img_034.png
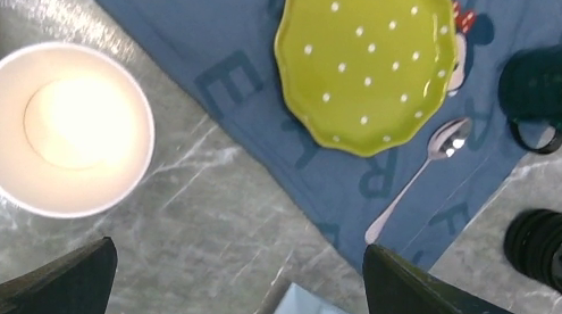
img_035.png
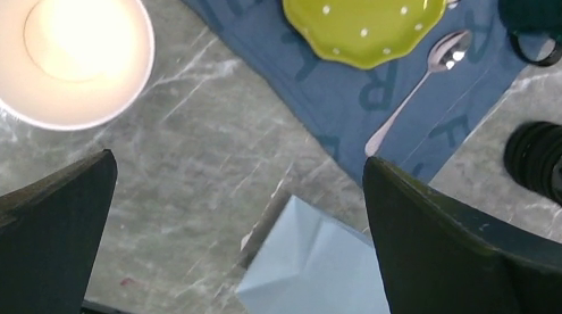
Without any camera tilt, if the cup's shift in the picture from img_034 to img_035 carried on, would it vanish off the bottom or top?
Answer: top
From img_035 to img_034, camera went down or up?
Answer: up
